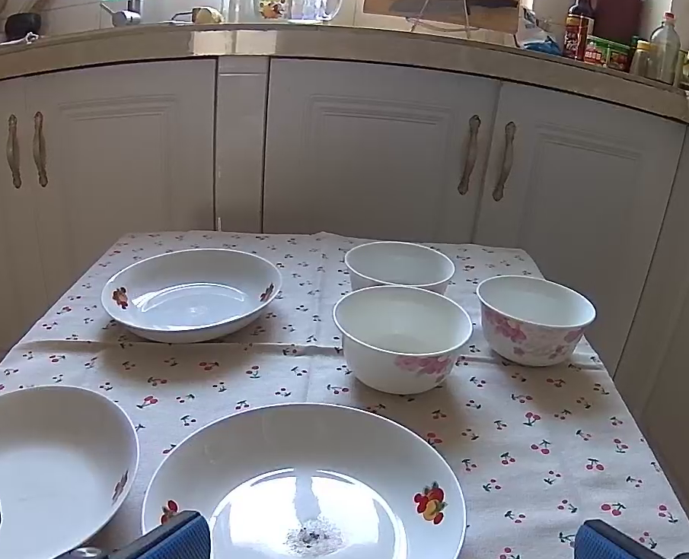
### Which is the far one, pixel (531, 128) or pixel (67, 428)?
Pixel (531, 128)

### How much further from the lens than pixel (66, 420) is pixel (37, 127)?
55.0 centimetres

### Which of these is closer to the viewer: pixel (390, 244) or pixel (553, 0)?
Pixel (390, 244)

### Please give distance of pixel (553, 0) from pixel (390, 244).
103.8 centimetres

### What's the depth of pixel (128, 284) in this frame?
56.5 centimetres

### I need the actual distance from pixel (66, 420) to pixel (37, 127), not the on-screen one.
76.8 centimetres

